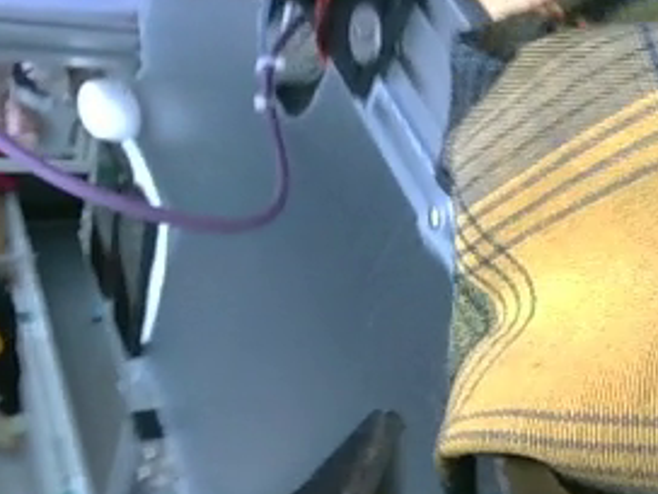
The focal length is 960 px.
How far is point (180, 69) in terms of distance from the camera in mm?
745

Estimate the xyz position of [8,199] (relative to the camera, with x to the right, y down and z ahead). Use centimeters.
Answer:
(-67.2, -9.7, 216.0)

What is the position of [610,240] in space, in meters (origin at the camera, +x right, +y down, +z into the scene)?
(0.046, -0.001, 0.153)

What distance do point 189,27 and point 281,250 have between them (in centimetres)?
21.9

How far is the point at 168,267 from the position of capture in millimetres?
789

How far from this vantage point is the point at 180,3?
0.74m

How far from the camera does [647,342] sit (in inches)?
5.37

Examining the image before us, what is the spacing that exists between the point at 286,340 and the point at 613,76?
442 mm

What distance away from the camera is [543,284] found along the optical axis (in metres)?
0.16

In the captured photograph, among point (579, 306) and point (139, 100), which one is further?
point (139, 100)

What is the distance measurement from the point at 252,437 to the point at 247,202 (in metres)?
0.15

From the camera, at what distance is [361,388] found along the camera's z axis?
50.5 centimetres

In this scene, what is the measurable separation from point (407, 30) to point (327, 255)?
0.14m

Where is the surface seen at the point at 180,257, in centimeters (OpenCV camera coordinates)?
(-11.2, 0.9, 76.3)

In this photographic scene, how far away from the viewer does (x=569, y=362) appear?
140mm

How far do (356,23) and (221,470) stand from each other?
354 mm

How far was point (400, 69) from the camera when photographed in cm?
46.4

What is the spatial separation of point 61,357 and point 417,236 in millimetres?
1604

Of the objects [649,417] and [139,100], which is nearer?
[649,417]

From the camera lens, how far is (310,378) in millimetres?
560
